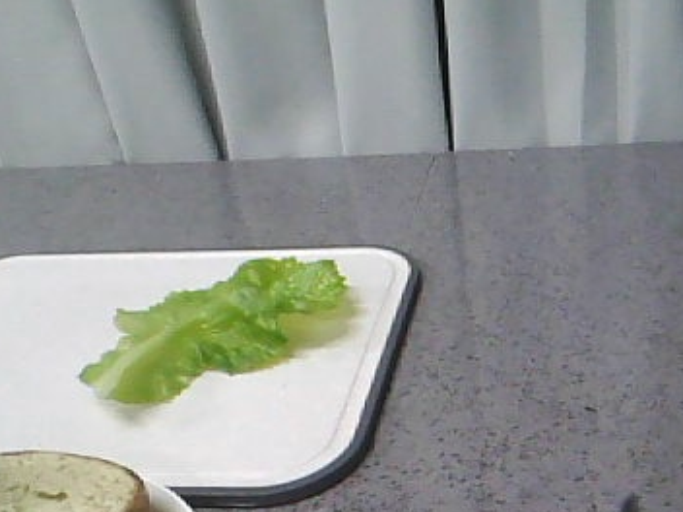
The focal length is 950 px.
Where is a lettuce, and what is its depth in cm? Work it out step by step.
Position in the image: (222, 328)
Endpoints: (83, 380), (344, 279)
Size in the image = sqrt((344 - 83)^2 + (380 - 279)^2) = 280 px
True size ≈ 15.0 cm
Depth = focal length * true size / size in the image = 950 * 15.0 / 280 = 50.9 cm
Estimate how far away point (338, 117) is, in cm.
78.9
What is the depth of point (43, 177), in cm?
81.0
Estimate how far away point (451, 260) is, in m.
0.612
